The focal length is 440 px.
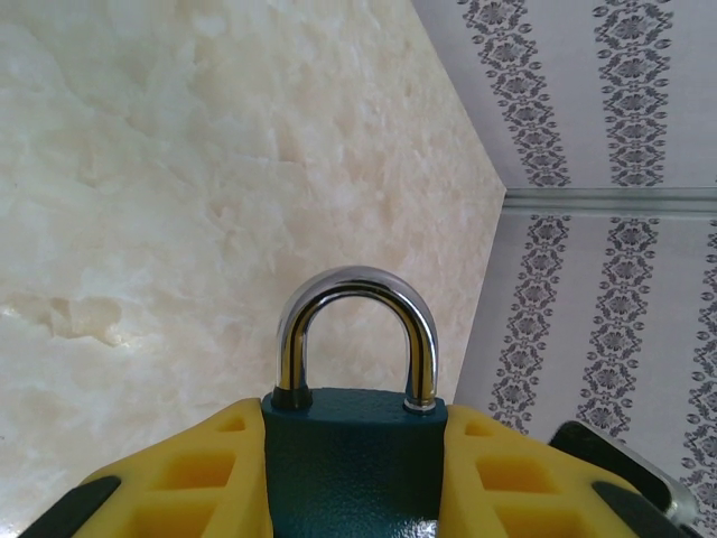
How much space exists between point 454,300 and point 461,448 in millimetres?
613

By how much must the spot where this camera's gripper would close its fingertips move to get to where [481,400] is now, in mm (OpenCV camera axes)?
(222, 185, 660)

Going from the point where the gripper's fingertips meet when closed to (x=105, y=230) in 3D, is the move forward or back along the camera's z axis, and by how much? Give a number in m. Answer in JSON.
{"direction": "forward", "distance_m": 0.161}

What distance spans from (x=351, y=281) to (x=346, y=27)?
1.298 feet

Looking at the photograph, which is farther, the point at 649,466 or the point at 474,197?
the point at 474,197

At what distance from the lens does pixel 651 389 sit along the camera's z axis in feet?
2.08

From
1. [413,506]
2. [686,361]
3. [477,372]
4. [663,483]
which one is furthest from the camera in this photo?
[477,372]

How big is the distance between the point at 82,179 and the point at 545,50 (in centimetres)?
52.5

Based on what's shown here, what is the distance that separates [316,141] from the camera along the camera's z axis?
0.39 meters

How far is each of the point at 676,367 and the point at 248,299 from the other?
0.63 meters

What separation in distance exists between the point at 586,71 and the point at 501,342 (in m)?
0.44

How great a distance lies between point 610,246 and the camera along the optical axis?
73.7cm

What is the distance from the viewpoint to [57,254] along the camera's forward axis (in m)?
0.24

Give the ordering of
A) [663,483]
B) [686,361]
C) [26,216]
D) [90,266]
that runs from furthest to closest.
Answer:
1. [686,361]
2. [90,266]
3. [26,216]
4. [663,483]

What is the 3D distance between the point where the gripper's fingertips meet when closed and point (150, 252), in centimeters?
22.9

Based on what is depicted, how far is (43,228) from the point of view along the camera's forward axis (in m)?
0.23

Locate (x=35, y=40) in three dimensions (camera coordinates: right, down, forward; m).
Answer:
(-0.158, -0.116, 0.218)

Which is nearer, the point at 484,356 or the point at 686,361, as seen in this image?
the point at 686,361

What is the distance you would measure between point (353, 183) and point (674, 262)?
1.835 ft

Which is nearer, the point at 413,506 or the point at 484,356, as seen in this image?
the point at 413,506

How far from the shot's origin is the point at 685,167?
0.64m

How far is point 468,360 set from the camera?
76.8cm

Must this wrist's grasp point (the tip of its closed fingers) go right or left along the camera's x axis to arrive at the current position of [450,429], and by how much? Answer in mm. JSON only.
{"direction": "right", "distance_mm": 18}

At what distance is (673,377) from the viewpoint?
2.053 ft

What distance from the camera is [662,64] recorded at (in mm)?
498

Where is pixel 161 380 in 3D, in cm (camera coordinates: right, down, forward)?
(-12.7, 7.2, 29.3)

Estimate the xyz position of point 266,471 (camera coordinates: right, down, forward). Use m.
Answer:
(-0.013, 0.030, 0.066)
